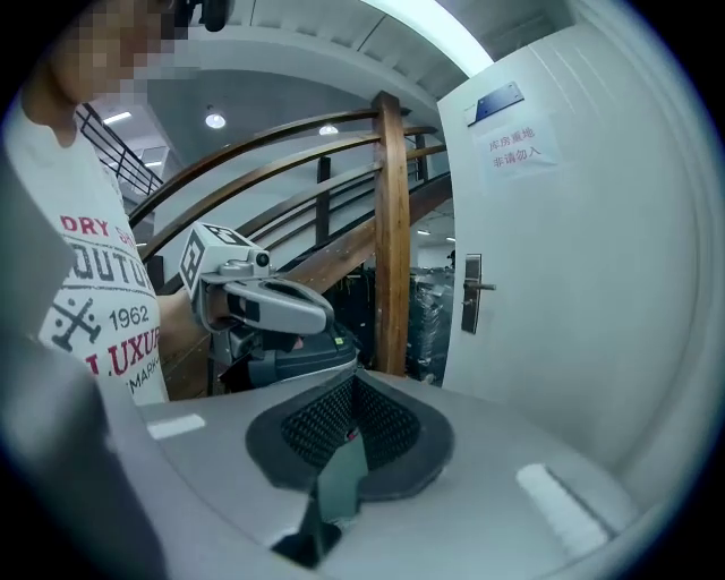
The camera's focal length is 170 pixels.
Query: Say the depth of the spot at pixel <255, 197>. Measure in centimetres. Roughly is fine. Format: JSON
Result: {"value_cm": 182}
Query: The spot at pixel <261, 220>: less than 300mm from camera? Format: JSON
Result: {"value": false}
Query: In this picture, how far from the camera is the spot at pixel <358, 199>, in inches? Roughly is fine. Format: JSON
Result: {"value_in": 93}
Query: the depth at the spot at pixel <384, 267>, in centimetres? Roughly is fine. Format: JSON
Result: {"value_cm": 100}
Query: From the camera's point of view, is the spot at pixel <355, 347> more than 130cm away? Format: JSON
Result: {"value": false}
